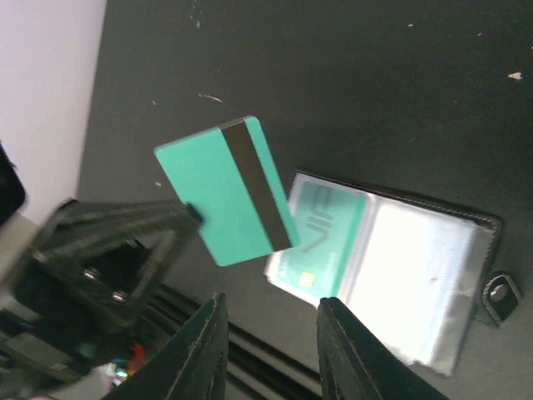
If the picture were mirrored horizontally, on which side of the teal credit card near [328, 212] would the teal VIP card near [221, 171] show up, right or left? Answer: right
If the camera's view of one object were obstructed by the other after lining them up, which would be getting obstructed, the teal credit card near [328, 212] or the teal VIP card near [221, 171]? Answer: the teal credit card
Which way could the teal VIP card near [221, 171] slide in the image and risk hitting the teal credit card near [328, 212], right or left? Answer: right
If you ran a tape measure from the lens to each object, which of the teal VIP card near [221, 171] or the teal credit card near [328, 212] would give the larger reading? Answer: the teal credit card
